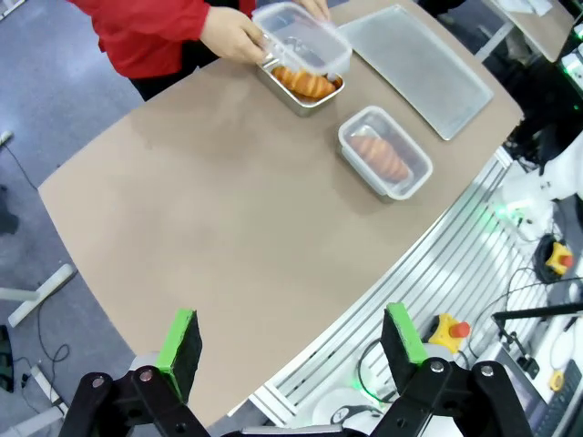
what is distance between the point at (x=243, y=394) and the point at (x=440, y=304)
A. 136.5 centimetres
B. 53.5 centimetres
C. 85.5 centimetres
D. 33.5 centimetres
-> B. 53.5 centimetres
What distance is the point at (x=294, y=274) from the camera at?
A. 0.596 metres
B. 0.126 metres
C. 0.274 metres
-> A. 0.596 metres
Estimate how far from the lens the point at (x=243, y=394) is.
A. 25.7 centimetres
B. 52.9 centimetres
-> B. 52.9 centimetres
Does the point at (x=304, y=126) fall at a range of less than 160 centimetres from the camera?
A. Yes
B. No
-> A. Yes
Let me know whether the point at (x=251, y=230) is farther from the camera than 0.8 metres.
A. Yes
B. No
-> B. No
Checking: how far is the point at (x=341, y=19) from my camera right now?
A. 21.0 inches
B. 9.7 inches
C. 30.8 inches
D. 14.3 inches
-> C. 30.8 inches
